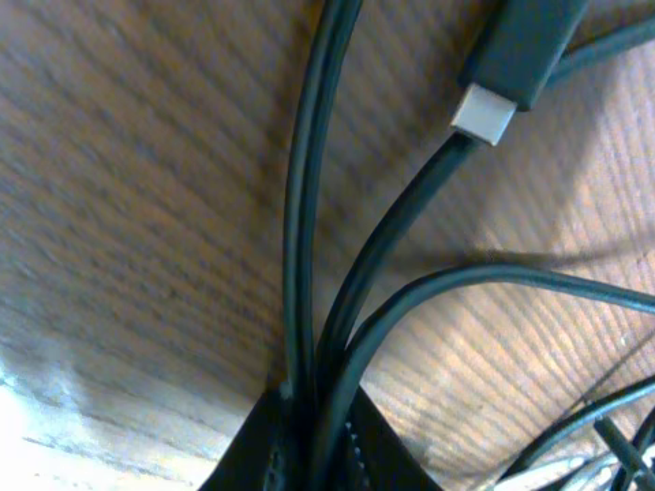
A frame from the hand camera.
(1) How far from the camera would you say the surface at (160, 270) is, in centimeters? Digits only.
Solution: 6.8
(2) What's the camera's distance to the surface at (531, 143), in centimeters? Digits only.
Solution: 9.0
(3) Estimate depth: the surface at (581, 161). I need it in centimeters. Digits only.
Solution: 10.0
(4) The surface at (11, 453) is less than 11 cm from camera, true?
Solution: Yep.
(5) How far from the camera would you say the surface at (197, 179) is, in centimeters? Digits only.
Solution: 6.3
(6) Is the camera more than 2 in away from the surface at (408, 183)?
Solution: Yep.
